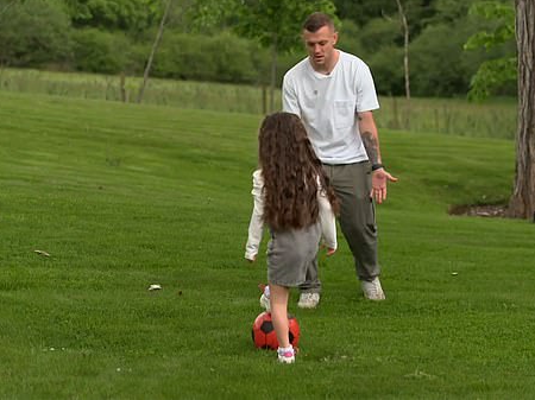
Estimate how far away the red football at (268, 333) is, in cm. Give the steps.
Endpoints: (251, 331), (300, 331)
Real size ≈ 28.5 cm
Size in the image = 300 - 251 = 49 px
Focal length ≈ 1240 px
Depth = focal length * real size / size in the image = 1240 * 28.5 / 49 = 721.2 cm
